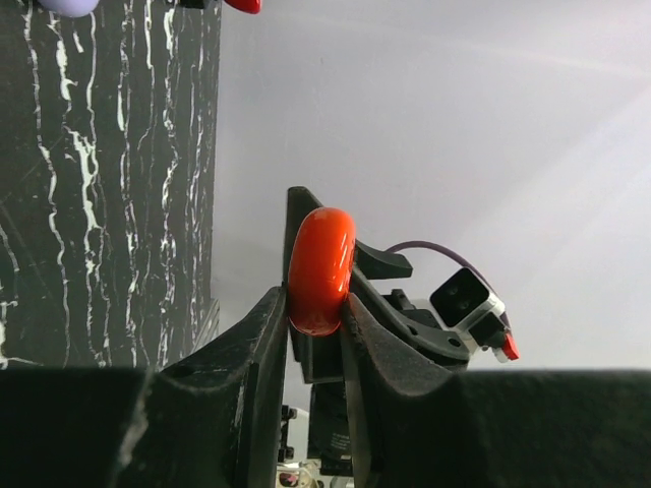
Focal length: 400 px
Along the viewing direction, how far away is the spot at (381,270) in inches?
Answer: 12.0
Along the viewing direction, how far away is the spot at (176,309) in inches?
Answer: 19.0
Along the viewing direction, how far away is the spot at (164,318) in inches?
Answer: 17.2
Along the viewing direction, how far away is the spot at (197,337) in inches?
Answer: 24.8
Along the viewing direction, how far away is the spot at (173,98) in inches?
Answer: 15.5
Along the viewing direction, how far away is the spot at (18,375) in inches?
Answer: 1.3
